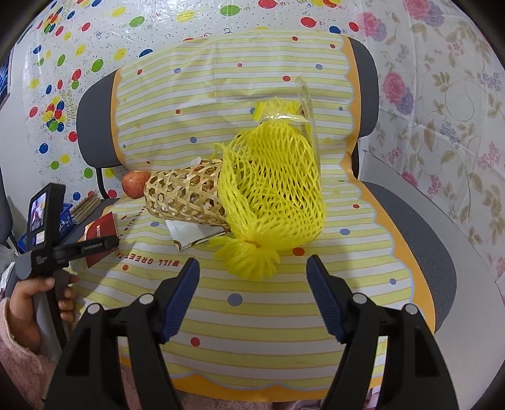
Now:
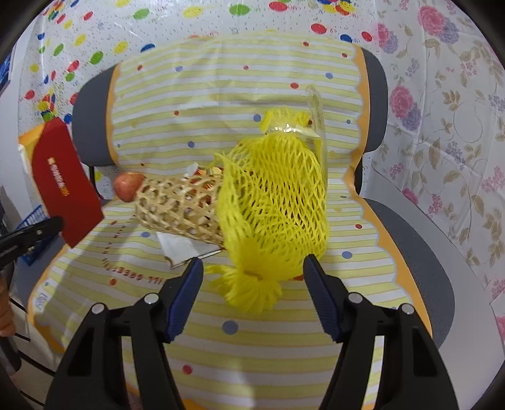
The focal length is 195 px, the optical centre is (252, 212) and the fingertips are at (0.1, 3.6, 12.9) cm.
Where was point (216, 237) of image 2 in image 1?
[220, 217]
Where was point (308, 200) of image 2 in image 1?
[303, 182]
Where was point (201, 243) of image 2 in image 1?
[206, 227]
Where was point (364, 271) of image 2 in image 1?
[362, 246]
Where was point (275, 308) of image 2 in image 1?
[277, 280]
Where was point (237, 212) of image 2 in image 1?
[235, 189]
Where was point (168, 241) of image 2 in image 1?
[176, 227]
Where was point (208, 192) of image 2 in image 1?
[210, 177]
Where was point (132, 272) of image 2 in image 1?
[143, 257]
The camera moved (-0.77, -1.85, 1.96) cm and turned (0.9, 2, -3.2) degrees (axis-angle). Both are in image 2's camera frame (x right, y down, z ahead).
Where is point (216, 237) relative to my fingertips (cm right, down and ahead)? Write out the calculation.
Same point in image 1: (220, 217)
Lens distortion: small
Without the rotation = (220, 217) rotated by (-0.9, -2, 3.2) degrees = (213, 218)
Shift in y = 218 - 237 = -19 px
Pixels from centre = 218 - 212 = 6 px
Depth = (focal length * move down - pixels from centre * move ahead) / shift = (195 * (-1.85) - 6 * 1.96) / (-19) = (-360.75 - 11.76) / (-19) = -372.51 / (-19) = 19.6 cm
Right of the camera = (x - centre x) * depth / focal length = (216 - 252) * 19.6 / 195 = -3.6 cm
Down from the camera = (y - centre y) * depth / focal length = (237 - 212) * 19.6 / 195 = 2.5 cm
Offset = (right, down, depth) - fingertips = (-3.6, 2.5, 19.6) - (0.1, 3.6, 12.9) = (-3.7, -1.1, 6.7) cm
Between the fingers? no
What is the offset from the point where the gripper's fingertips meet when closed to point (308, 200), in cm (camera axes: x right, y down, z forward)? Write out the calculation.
Same point in image 1: (303, 182)
Lens distortion: too large to triangulate
Depth ~ 21.8 cm
Right of the camera ~ 6.5 cm
Down from the camera ~ -1.4 cm
Offset = (right, down, depth) - fingertips = (6.5, -1.4, 21.8) - (0.1, 3.6, 12.9) = (6.4, -5.0, 8.9) cm
Between the fingers? no
